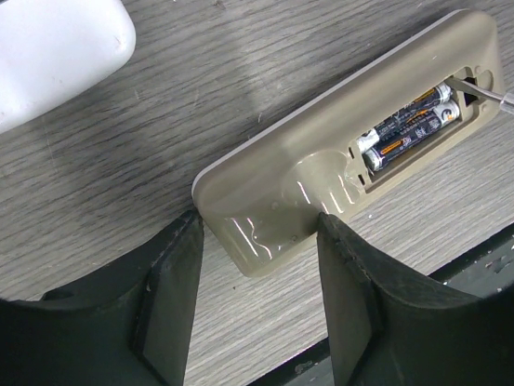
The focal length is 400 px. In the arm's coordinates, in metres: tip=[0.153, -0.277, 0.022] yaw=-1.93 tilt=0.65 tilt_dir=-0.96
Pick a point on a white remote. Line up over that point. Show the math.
White remote: pixel (4, 27)
Where the gripper would land: (257, 221)
Offset right in the picture ≈ -0.067 m
Offset up in the picture ≈ 0.069 m
Picture right, in the arm's axes = (cos(yaw), sin(yaw)) = (cos(-1.93), sin(-1.93)) = (-0.352, -0.936)
Picture up, in the arm's axes = (-sin(yaw), cos(yaw)) = (0.936, -0.352)
Move = offset right · picture right + offset up · picture up = -0.067 · (-0.352, -0.936) + 0.069 · (0.936, -0.352) = (0.088, 0.038) m
Goal = tip + move = (0.153, -0.277) + (0.088, 0.038) = (0.241, -0.239) m
Distance to move = √(0.088² + 0.038²) = 0.096 m
Lined up before moving (within 0.02 m)? 0.096 ≥ 0.02, so no
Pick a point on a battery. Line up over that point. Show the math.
Battery: pixel (423, 126)
Where the gripper would land: (257, 221)
Offset right in the picture ≈ 0.064 m
Offset up in the picture ≈ 0.032 m
Picture right, in the arm's axes = (cos(yaw), sin(yaw)) = (cos(-1.93), sin(-1.93)) = (-0.352, -0.936)
Picture up, in the arm's axes = (-sin(yaw), cos(yaw)) = (0.936, -0.352)
Move = offset right · picture right + offset up · picture up = 0.064 · (-0.352, -0.936) + 0.032 · (0.936, -0.352) = (0.007, -0.071) m
Goal = tip + move = (0.153, -0.277) + (0.007, -0.071) = (0.160, -0.348) m
Distance to move = √(0.007² + (-0.071)²) = 0.071 m
Lined up before moving (within 0.02 m)? 0.071 ≥ 0.02, so no
